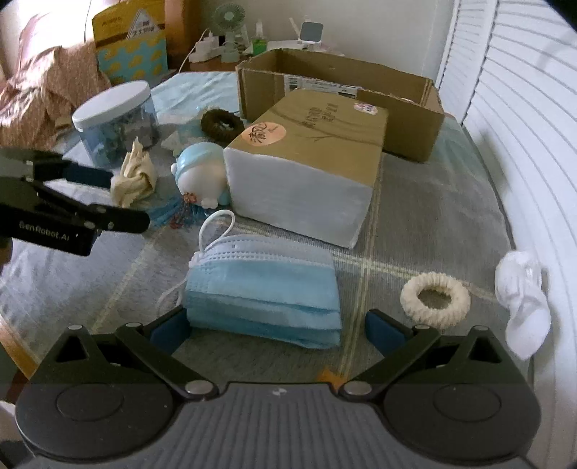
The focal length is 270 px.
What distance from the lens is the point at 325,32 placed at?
0.702 m

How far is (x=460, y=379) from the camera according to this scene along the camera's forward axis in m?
0.048

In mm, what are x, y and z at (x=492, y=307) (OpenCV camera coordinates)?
(157, 44, 148)

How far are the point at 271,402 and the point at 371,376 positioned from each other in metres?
0.026

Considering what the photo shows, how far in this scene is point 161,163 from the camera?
0.817ft

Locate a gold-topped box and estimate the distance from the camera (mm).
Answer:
[307,159], 149 mm

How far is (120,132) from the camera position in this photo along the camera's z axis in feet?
0.772

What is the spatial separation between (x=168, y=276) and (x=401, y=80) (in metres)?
0.365

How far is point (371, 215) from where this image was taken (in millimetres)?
203

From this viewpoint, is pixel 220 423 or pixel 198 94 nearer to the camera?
pixel 220 423

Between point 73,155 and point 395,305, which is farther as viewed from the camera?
point 73,155

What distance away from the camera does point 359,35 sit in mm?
672

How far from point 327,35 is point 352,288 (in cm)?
94.7

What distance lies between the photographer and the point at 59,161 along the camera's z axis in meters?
0.168

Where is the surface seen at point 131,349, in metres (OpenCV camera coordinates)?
(-0.044, 0.030, 0.068)

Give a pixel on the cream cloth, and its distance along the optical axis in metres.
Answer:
[133,177], 0.198 metres

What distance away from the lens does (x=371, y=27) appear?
0.634 meters

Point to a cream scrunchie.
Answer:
(435, 298)

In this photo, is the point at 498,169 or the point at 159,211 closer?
the point at 159,211

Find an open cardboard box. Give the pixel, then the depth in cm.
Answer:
[408,108], 20.9 cm

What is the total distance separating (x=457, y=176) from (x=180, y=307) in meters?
0.286

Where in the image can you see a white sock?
[523,303]
